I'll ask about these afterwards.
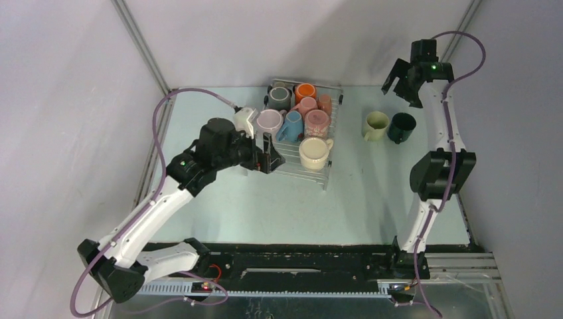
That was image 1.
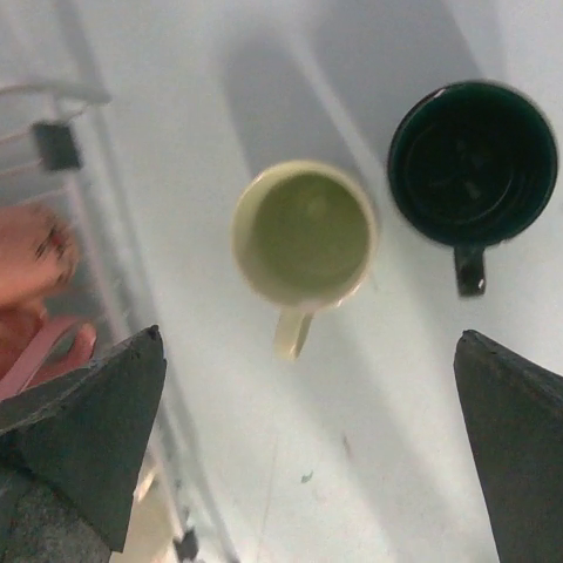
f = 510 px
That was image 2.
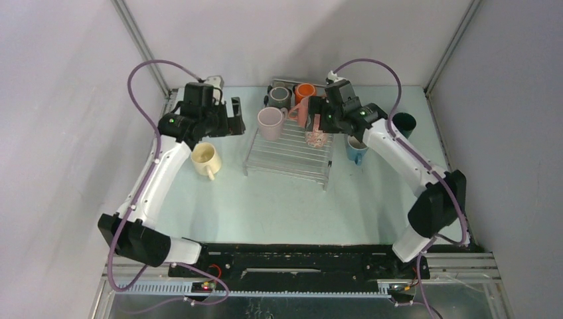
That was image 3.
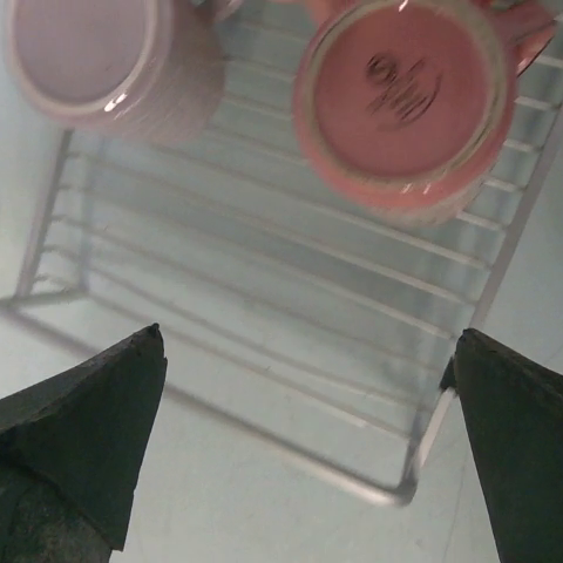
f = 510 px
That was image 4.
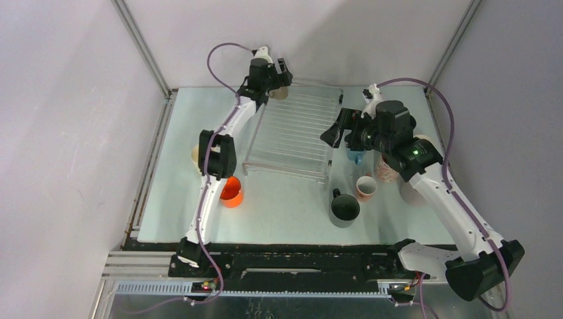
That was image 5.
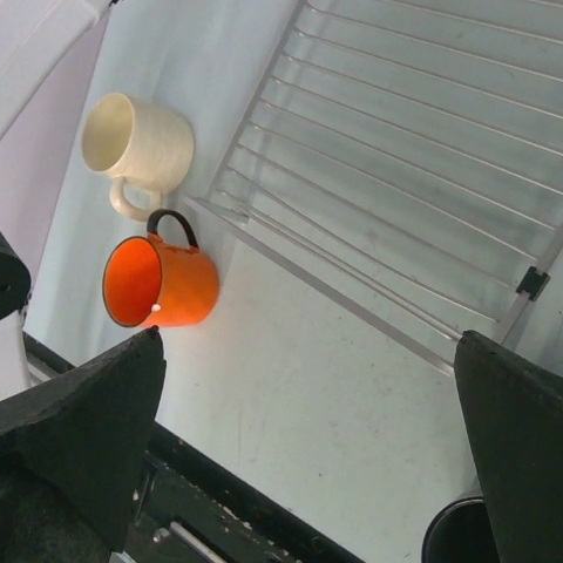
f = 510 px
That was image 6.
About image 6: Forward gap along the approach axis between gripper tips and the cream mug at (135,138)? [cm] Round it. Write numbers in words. Thirty-six centimetres.
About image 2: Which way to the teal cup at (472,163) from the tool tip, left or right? Right.
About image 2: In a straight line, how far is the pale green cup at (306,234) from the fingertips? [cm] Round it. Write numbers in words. Twenty-three centimetres.
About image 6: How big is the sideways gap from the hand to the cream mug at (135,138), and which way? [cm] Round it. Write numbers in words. Left: eighteen centimetres.
